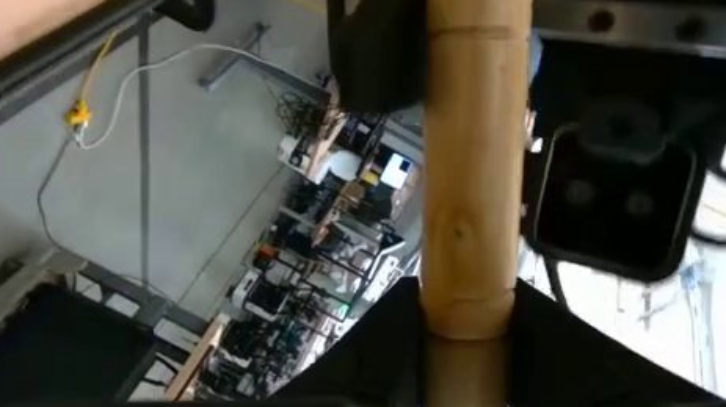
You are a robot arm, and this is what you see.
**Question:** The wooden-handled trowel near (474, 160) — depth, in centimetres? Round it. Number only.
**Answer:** 8

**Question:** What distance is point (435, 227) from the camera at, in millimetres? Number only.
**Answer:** 84

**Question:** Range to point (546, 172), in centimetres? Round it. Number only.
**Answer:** 16

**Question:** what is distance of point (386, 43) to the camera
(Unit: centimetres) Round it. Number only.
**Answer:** 8

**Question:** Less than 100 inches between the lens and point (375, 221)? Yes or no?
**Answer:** No.

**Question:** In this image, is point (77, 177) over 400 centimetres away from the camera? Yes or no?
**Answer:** No.

